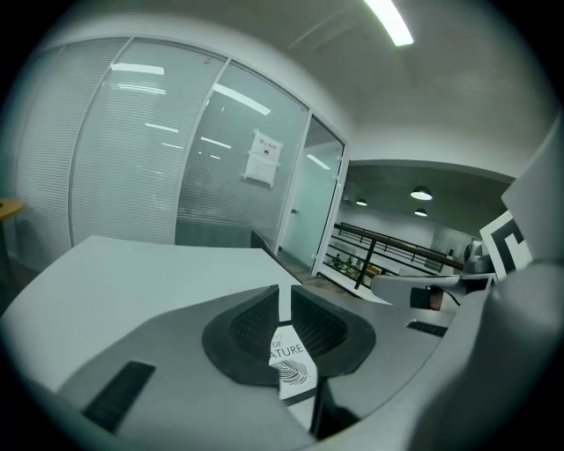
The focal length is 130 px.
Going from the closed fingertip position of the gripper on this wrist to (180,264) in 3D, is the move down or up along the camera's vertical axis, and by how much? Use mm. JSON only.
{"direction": "down", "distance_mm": 127}

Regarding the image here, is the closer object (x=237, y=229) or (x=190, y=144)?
(x=190, y=144)

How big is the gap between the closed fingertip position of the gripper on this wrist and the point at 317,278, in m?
2.796

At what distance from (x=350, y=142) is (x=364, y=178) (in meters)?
4.555

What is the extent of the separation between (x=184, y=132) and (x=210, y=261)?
3.942ft

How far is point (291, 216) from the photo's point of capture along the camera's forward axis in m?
3.285

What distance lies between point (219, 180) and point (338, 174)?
2.124 metres

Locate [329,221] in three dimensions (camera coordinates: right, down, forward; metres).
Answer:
(0.873, -0.037, 2.505)

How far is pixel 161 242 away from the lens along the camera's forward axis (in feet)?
3.368

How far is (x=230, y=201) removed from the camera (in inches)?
53.00

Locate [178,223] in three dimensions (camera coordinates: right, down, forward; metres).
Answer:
(-1.020, -0.001, 1.088)

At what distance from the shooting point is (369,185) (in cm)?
635.7

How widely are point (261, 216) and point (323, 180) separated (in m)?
1.686

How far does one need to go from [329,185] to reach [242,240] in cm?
195.7

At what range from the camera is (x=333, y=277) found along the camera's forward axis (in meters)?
2.586

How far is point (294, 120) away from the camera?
1515mm

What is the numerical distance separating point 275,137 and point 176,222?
4.685ft

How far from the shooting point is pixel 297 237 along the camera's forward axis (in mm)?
3087

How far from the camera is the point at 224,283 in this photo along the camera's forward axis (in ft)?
1.553

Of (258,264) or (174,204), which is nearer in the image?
(258,264)

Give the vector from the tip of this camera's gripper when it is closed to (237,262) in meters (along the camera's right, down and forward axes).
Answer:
(-0.255, 0.156, 0.557)

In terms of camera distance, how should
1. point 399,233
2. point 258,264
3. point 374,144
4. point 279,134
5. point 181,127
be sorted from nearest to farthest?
1. point 258,264
2. point 181,127
3. point 279,134
4. point 374,144
5. point 399,233

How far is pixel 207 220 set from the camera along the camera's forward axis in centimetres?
125.1

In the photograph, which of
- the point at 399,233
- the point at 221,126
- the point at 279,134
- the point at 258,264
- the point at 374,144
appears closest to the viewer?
the point at 258,264

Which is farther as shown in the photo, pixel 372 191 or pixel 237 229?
pixel 372 191

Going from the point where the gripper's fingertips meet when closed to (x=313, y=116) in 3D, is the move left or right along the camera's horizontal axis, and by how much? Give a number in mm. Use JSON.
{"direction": "right", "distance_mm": 441}

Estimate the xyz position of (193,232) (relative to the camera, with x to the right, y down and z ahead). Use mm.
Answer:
(-918, 97, 1194)
